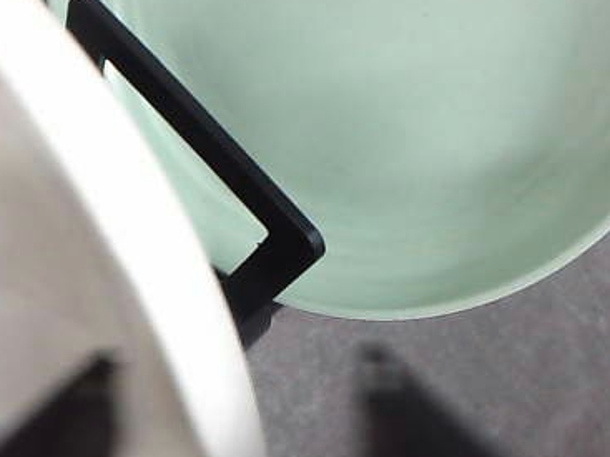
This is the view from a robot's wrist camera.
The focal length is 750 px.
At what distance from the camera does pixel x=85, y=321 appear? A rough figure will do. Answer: 14 centimeters.
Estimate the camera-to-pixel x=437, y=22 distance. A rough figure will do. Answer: 23 centimeters.
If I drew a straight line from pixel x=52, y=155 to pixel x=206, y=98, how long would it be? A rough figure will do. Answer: 19 centimeters.
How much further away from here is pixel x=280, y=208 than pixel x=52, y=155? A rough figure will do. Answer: 14 centimeters.
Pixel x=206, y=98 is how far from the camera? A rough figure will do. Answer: 26 centimeters.
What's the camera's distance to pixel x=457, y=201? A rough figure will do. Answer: 24 centimeters.
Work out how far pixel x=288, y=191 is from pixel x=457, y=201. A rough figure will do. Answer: 6 centimeters.
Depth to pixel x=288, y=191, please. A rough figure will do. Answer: 26 centimeters.
